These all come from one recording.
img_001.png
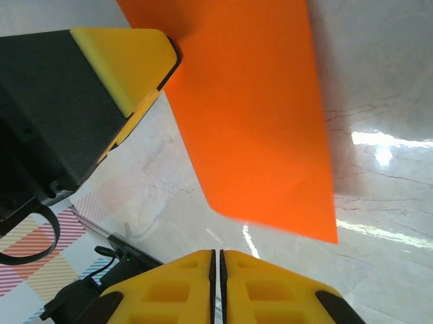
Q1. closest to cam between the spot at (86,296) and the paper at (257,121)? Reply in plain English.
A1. Going with the paper at (257,121).

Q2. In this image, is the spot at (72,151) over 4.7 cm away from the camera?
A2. yes

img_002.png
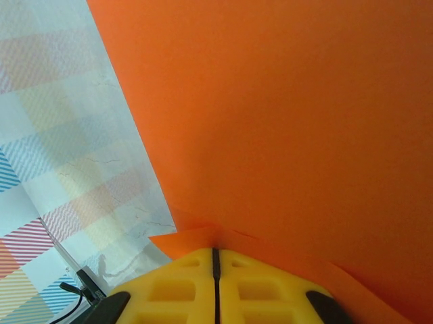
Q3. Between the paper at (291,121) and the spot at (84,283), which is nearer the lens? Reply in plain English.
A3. The paper at (291,121) is nearer.

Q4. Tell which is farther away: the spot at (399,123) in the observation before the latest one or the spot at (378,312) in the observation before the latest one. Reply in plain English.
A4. The spot at (378,312) in the observation before the latest one is deeper.

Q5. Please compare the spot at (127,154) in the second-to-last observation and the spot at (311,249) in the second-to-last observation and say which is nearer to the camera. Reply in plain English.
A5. the spot at (311,249) in the second-to-last observation

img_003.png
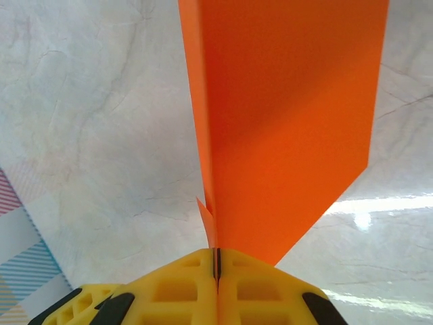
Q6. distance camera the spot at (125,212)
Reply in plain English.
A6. 32.1 cm.

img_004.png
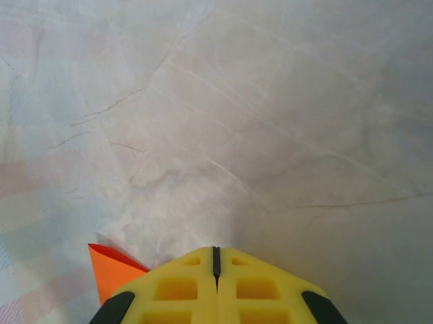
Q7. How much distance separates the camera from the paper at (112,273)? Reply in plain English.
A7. Roughly 15.5 cm.

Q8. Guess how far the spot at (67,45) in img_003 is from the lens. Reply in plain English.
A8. Looks like 25.7 cm.

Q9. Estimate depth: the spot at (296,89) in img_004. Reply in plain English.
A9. That's 7.2 cm.

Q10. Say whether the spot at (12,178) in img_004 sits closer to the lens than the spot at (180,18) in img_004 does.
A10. no

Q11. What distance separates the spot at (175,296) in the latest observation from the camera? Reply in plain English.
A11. The spot at (175,296) in the latest observation sits about 7.3 cm away.

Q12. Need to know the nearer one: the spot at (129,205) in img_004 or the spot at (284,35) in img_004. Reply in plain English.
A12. It's the spot at (284,35) in img_004.

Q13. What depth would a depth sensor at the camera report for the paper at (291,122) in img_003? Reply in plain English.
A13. I'd estimate 14.4 cm.

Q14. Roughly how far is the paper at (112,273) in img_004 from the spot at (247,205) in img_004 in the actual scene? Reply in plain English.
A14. Just about 10.8 cm.

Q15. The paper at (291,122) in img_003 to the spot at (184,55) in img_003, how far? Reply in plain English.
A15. 9.8 cm or so.

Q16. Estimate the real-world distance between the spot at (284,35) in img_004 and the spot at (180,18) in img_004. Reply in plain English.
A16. 3.9 cm or so.

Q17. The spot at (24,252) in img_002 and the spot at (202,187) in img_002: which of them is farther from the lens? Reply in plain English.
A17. It would be the spot at (24,252) in img_002.

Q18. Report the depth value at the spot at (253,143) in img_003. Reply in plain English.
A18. Roughly 14.4 cm from the viewpoint.

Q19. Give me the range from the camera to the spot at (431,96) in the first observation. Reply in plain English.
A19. Approximately 8.2 cm.

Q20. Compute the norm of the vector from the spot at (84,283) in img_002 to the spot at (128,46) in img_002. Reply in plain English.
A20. About 44.9 cm apart.

